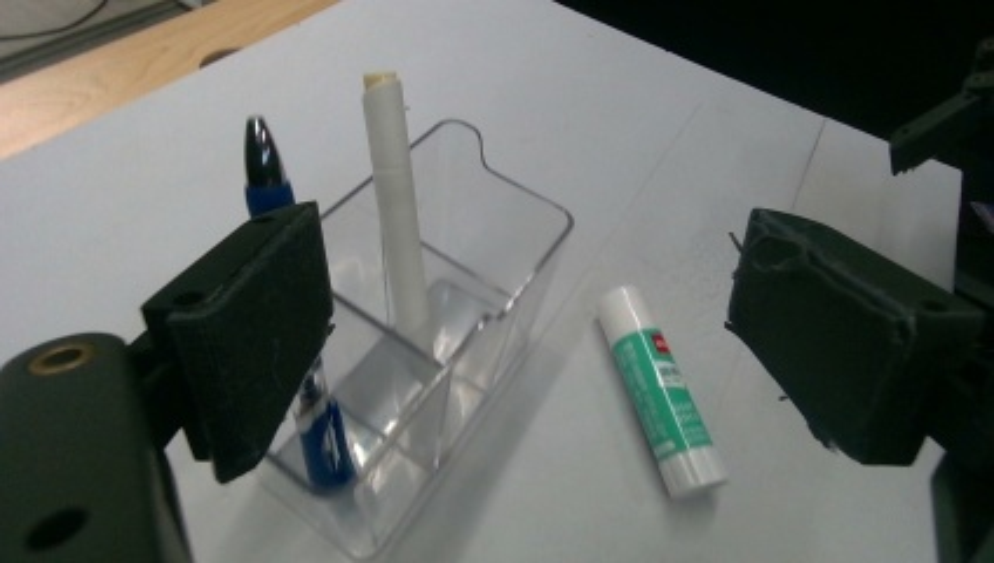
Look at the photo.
So how far away from us is the blue pen at column 268, row 188 in this picture? No need to be exact. Answer in a sentence.
I'd estimate 13 centimeters.
Is the white stick at column 385, row 95 nearer the camera than the glue stick at column 692, row 467, or is it the reverse? Answer in a sentence.
The nearer one is the white stick.
Actual length of the glue stick at column 692, row 467, please. No need to be exact. Tell me briefly.
Around 10 centimeters long.
How far is the glue stick at column 692, row 467 from the white stick at column 385, row 95? No need to be exact. Tell me briefly.
roughly 18 centimeters
